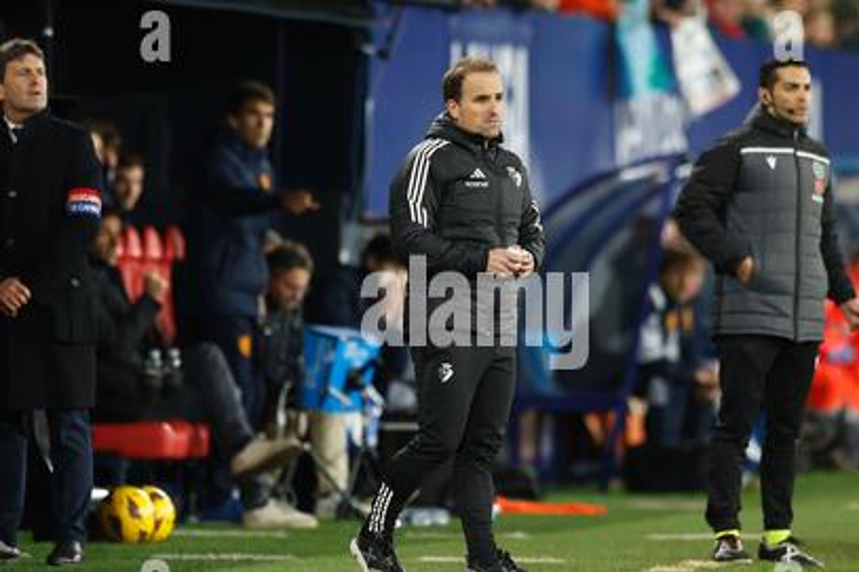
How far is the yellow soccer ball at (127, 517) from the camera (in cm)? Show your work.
Opposite edges: (127, 485), (127, 543)
Physical size ≈ 29.3 cm
Size in the image = 543 - 485 = 58 px
Focal length ≈ 2990 px
Depth = focal length * physical size / size in the image = 2990 * 29.3 / 58 = 1510.5 cm
